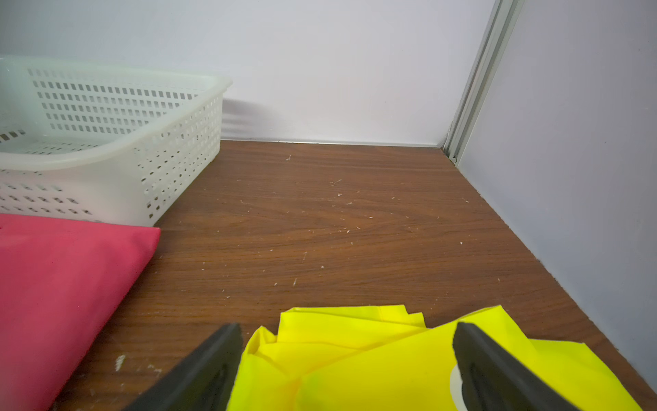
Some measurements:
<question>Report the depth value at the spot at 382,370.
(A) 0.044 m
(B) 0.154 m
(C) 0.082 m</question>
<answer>(B) 0.154 m</answer>
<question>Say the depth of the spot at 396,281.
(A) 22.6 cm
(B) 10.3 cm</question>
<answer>(A) 22.6 cm</answer>
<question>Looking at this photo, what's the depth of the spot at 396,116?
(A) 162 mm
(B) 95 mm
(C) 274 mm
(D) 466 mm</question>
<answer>(D) 466 mm</answer>
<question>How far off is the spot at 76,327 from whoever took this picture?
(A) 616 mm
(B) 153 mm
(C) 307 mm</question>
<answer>(B) 153 mm</answer>
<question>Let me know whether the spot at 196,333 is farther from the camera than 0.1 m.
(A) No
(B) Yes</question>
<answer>(B) Yes</answer>
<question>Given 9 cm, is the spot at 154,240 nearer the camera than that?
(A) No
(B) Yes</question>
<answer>(A) No</answer>
